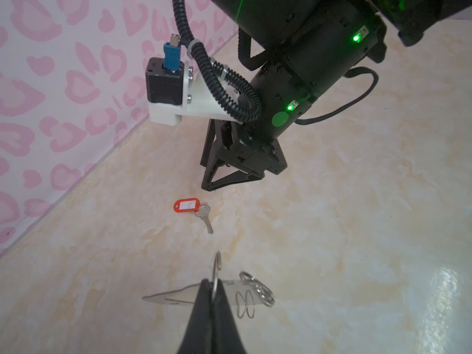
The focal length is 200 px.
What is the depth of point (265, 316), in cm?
23.6
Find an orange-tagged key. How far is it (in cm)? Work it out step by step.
Location: (185, 205)
Edges: (173, 205), (200, 204)
Size in the image = sqrt((200 - 173)^2 + (205 - 204)^2) = 27 px
Physical size: about 4.8 cm
Depth = focal length * physical size / size in the image = 200 * 4.8 / 27 = 35.6 cm
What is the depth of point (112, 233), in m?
0.347
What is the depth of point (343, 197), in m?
0.289
